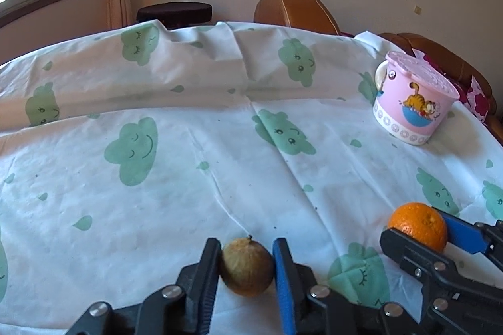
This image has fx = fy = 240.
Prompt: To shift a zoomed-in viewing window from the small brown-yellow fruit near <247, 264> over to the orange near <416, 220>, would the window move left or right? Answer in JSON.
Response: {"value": "right"}

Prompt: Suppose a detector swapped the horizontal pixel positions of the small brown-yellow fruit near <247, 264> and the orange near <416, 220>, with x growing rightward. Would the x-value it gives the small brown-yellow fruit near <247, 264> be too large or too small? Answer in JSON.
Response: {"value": "too large"}

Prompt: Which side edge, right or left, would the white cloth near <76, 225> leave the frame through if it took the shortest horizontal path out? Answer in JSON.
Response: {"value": "left"}

